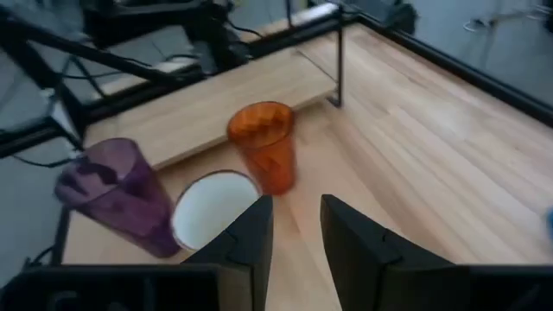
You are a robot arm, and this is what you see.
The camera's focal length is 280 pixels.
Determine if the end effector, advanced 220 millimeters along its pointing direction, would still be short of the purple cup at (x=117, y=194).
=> no
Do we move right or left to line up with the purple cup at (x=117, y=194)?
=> left
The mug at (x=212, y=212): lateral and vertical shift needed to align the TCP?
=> left: 71 millimeters, down: 89 millimeters
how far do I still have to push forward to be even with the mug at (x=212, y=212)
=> 139 millimeters
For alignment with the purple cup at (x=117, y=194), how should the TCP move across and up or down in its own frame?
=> left: 162 millimeters, down: 72 millimeters
